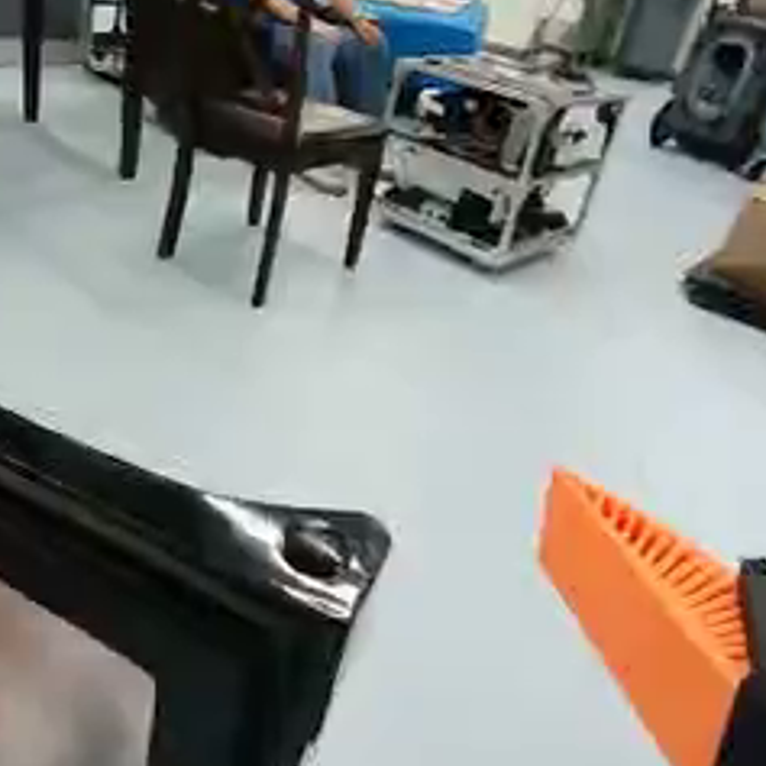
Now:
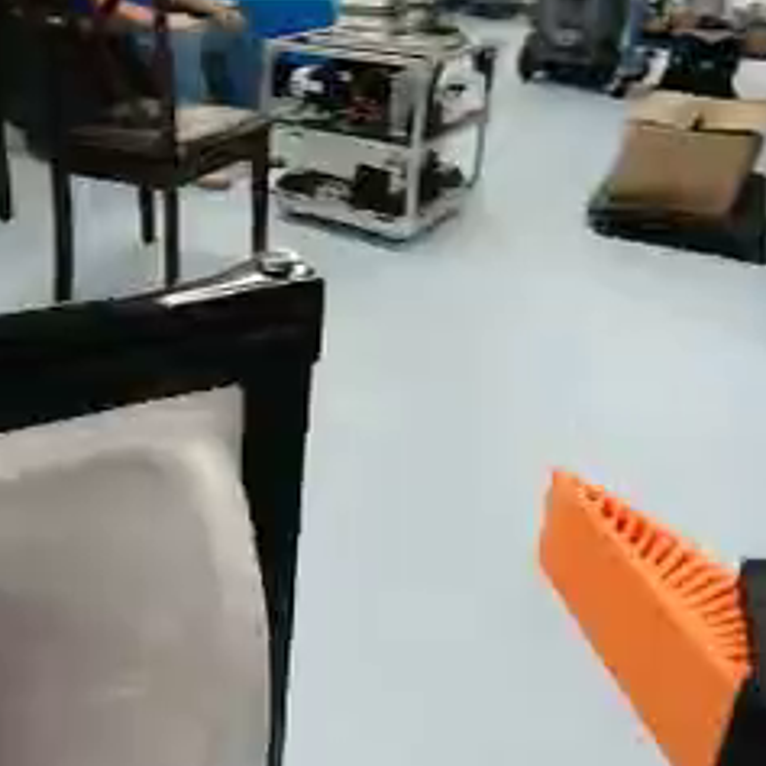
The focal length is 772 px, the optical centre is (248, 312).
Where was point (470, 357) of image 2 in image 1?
[531, 384]
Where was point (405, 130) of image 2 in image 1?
[515, 165]
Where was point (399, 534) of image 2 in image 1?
[424, 516]
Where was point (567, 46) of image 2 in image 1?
[706, 120]
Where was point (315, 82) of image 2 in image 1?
[437, 104]
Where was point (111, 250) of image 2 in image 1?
[217, 224]
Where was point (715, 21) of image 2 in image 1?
out of view
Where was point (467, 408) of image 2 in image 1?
[516, 427]
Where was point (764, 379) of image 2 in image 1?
out of view
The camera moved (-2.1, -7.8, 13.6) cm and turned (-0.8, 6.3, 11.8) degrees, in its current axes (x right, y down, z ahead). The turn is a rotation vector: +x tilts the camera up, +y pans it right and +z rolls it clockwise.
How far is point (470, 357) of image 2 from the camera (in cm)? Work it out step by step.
In image 1: (531, 384)
Lens distortion: small
With the camera's turn undone = (531, 384) rotated by (0.8, -6.3, -11.8) degrees = (446, 322)
Shift in y = 322 − 357 = -35 px
Pixels from centre = 322 − 312 = 10 px
Depth = (focal length × move down − pixels from centre × move ahead) / shift = (772 × (-7.8) − 10 × 13.6) / (-35) = (-6021.6 − 136) / (-35) = -6157.6 / (-35) = 175.9 cm
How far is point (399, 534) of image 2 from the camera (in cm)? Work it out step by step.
In image 1: (424, 516)
Lens distortion: small
With the camera's turn undone = (424, 516) rotated by (0.8, -6.3, -11.8) degrees = (372, 470)
Shift in y = 470 − 534 = -64 px
Pixels from centre = 470 − 312 = 158 px
Depth = (focal length × move down − pixels from centre × move ahead) / shift = (772 × (-7.8) − 158 × 13.6) / (-64) = (-6021.6 − 2148.8) / (-64) = -8170.4 / (-64) = 127.7 cm
